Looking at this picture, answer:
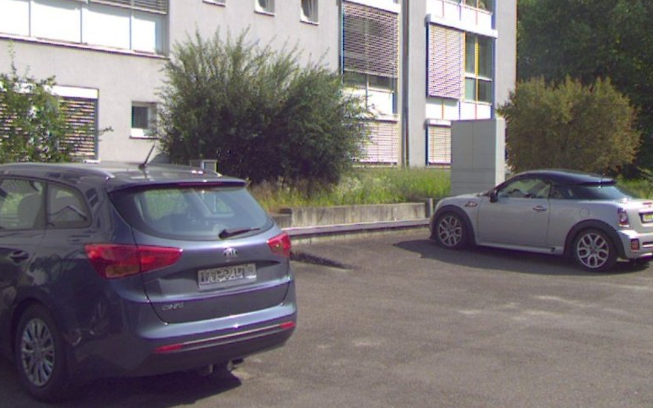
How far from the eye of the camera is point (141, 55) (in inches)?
687

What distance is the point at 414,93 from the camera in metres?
25.5

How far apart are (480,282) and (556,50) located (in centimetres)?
2940

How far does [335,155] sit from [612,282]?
5336mm

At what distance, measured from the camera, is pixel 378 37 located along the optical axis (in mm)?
25378

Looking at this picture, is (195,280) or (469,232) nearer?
(195,280)

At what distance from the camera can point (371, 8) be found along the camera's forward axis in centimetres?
2375

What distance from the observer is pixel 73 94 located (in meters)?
16.4

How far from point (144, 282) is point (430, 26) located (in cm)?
2232

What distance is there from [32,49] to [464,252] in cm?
879

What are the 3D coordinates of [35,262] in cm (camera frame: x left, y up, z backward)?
(191, -37, -541)

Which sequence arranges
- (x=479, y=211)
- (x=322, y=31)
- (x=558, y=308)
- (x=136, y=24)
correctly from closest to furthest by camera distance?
(x=558, y=308)
(x=479, y=211)
(x=136, y=24)
(x=322, y=31)

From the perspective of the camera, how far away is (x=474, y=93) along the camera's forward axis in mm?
28486

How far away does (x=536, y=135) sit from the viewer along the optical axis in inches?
946

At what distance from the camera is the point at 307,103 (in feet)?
46.8

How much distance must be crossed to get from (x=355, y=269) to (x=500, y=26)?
65.7 ft

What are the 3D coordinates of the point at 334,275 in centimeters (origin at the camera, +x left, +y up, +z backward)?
(-8, -90, -1103)

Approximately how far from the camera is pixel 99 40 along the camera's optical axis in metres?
16.9

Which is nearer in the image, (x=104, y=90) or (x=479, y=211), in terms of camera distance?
(x=479, y=211)

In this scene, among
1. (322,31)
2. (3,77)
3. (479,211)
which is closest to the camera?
(479,211)

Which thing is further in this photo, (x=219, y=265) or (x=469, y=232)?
(x=469, y=232)

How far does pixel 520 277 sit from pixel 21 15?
10.4 metres

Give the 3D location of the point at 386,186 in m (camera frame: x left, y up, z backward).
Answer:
(-1.12, 0.33, -16.13)
